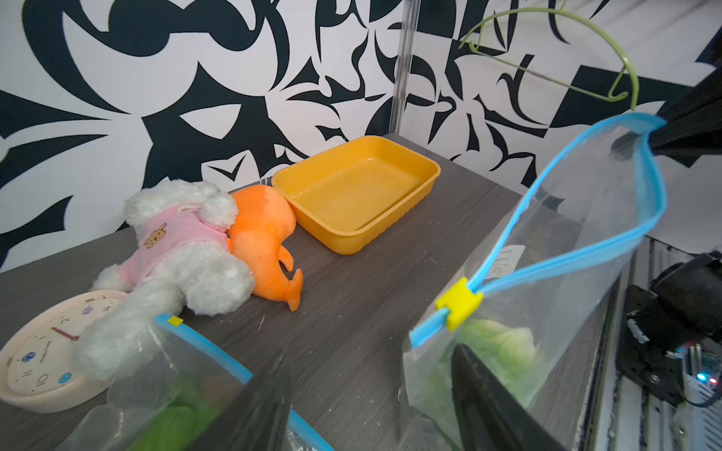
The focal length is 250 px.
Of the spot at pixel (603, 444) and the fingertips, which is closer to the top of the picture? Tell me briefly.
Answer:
The fingertips are nearer the top of the picture than the spot at pixel (603, 444).
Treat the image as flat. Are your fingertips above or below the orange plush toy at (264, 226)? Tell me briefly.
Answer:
In the image, the fingertips are below the orange plush toy at (264, 226).
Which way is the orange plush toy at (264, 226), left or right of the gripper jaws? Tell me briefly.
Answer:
Should be left.
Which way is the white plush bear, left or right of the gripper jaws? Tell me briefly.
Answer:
Should be left.
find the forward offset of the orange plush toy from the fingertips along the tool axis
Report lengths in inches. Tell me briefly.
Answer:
Close to 11.5 inches.
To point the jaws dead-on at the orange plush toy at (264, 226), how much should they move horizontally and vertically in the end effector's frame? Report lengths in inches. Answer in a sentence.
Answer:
You'd move 6.5 inches to the left and 4.2 inches down.
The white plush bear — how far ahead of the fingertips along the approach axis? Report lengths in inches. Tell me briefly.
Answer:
Approx. 7.5 inches.
